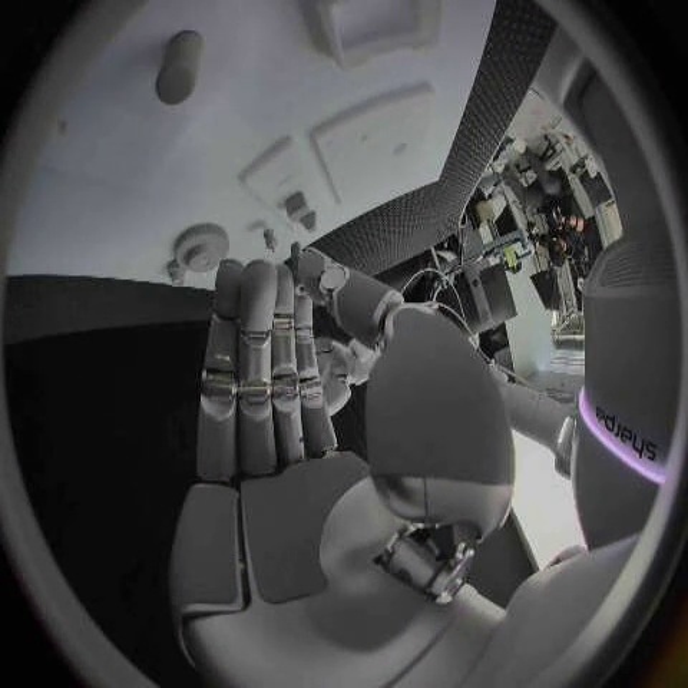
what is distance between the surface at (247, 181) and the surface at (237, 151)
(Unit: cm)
3.0cm

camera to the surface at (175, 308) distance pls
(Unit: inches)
10.0in

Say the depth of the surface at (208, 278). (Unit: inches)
9.2in

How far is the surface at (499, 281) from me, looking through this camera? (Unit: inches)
40.3in

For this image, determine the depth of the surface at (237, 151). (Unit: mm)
106mm

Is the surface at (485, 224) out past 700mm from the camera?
Yes

